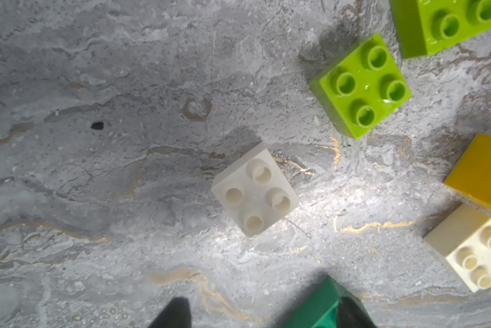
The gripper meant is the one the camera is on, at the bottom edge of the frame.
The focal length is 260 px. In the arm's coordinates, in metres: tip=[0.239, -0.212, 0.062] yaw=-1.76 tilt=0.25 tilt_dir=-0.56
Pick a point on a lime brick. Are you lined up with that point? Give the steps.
Lime brick: at (445, 6)
Where the gripper would land: (255, 240)
Error right in the image ≈ 0.079 m
Error up in the image ≈ 0.109 m
Image right, in the arm's axes = (cos(yaw), sin(yaw)) = (cos(-1.76), sin(-1.76)) = (-0.188, -0.982)
Image up, in the arm's axes = (-sin(yaw), cos(yaw)) = (0.982, -0.188)
Move = error right × image right + error up × image up = 0.079 × (-0.188, -0.982) + 0.109 × (0.982, -0.188) = (0.092, -0.098) m
Target = tip + move = (0.239, -0.212) + (0.092, -0.098) = (0.331, -0.310) m
Distance to move = √(0.092² + (-0.098)²) = 0.134 m
Lined up (within 0.02 m)? 0.134 ≥ 0.02, so no
